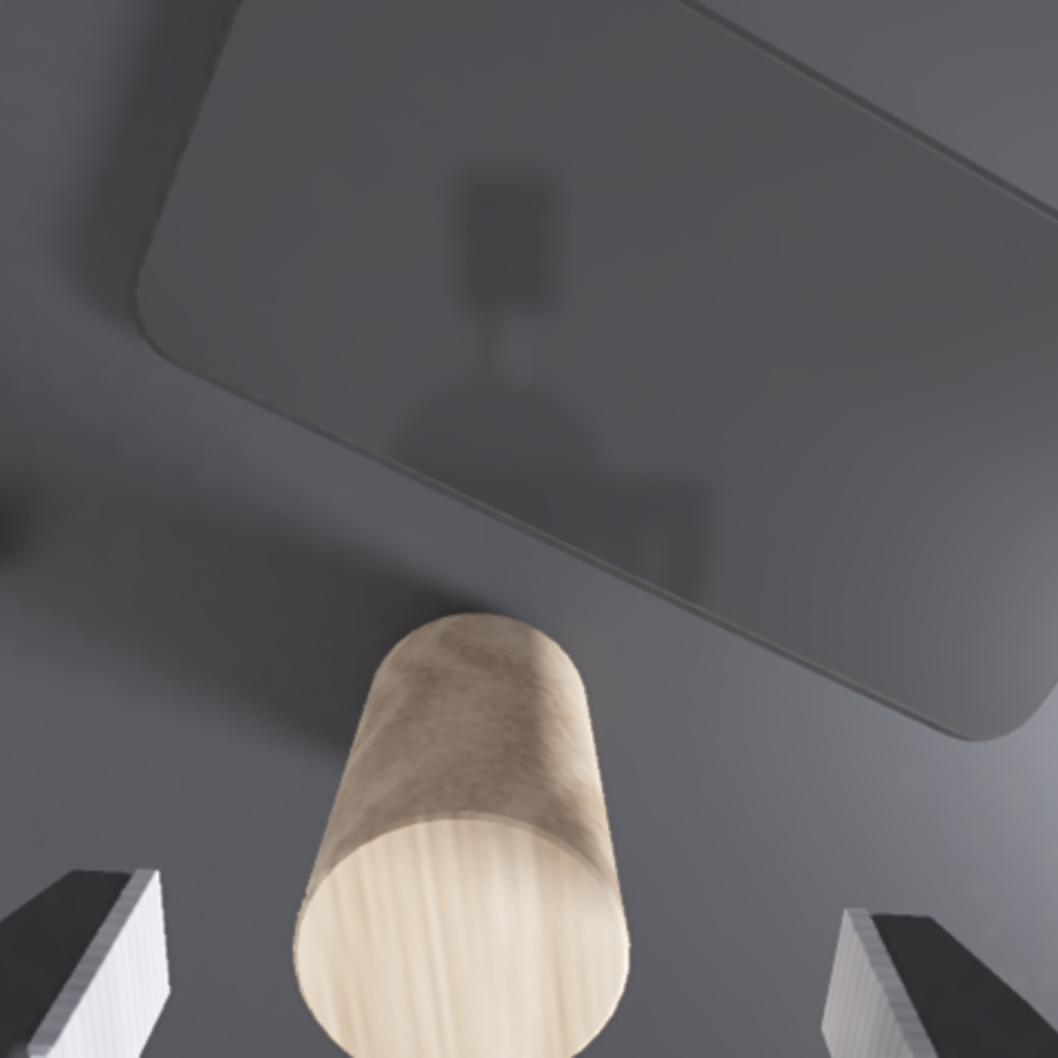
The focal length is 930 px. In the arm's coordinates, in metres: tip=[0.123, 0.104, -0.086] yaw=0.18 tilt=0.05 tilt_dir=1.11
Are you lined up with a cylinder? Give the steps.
Cylinder: pixel (466, 858)
Where the gripper would land: (498, 910)
Gap right in the picture: about -0.004 m
Gap up in the picture: about 0.006 m
Picture right, in the arm's axes = (cos(yaw), sin(yaw)) = (cos(0.18), sin(0.18)) = (0.984, 0.179)
Picture up, in the arm's axes = (-sin(yaw), cos(yaw)) = (-0.179, 0.984)
Move = gap right * picture right + gap up * picture up = -0.004 * (0.984, 0.179) + 0.006 * (-0.179, 0.984) = (-0.005, 0.005) m
Goal = tip + move = (0.123, 0.104) + (-0.005, 0.005) = (0.118, 0.109) m
Length of the move = sqrt((-0.005)^2 + 0.005^2) = 0.007 m
Lined up (within 0.02 m)? 0.007 < 0.02, so yes
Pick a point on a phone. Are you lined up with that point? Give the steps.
Phone: pixel (691, 329)
Where the gripper would land: (498, 910)
Gap right in the picture: about 0.024 m
Gap up in the picture: about 0.060 m
Picture right, in the arm's axes = (cos(yaw), sin(yaw)) = (cos(0.18), sin(0.18)) = (0.984, 0.179)
Picture up, in the arm's axes = (-sin(yaw), cos(yaw)) = (-0.179, 0.984)
Move = gap right * picture right + gap up * picture up = 0.024 * (0.984, 0.179) + 0.060 * (-0.179, 0.984) = (0.013, 0.063) m
Goal = tip + move = (0.123, 0.104) + (0.013, 0.063) = (0.136, 0.167) m
Length of the move = sqrt(0.013^2 + 0.063^2) = 0.064 m
Lined up (within 0.02 m)? 0.064 >= 0.02, so no
